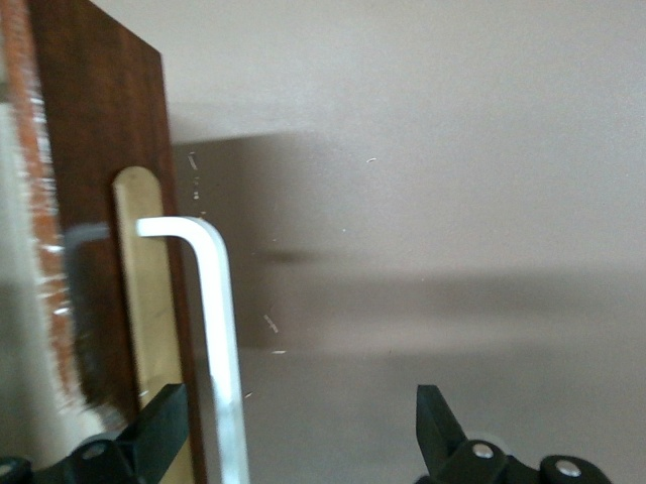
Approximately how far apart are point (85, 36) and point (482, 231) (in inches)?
9.97

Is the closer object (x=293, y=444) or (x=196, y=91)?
(x=196, y=91)

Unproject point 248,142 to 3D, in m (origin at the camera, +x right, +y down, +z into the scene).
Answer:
(-0.059, -0.079, 0.298)

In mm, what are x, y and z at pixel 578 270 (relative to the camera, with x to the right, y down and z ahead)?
(179, 17, 274)

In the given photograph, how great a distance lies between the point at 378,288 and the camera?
0.298 m

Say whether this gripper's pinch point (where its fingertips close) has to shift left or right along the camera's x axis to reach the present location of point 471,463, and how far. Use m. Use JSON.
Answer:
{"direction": "right", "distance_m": 0.047}

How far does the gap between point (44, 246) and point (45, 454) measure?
179mm

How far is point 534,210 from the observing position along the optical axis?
274mm

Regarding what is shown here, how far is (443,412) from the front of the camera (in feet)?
0.410

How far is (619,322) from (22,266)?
38.2 centimetres

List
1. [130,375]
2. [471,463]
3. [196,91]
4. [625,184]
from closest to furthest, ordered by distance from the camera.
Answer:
1. [471,463]
2. [130,375]
3. [625,184]
4. [196,91]

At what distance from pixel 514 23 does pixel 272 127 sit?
181 millimetres

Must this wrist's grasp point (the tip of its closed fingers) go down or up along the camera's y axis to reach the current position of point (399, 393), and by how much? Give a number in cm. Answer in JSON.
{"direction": "down", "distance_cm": 5.3}

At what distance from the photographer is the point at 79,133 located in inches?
5.33

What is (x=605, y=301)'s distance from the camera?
0.900 feet

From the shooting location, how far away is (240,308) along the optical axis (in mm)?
316

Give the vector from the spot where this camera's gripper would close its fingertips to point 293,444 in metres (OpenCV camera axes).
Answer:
(-0.017, 0.103, 0.160)

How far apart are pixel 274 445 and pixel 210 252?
0.242m

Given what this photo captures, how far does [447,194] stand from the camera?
281 mm

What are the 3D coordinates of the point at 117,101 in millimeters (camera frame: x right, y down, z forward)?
(-83, -58, 155)

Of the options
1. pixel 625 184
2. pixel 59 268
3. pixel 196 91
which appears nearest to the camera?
pixel 59 268

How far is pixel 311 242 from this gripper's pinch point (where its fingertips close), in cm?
15.1

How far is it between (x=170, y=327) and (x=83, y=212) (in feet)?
0.197

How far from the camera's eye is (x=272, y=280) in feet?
1.014

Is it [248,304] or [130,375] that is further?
[248,304]

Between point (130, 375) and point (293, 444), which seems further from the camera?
point (293, 444)

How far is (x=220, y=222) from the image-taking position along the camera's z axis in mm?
309
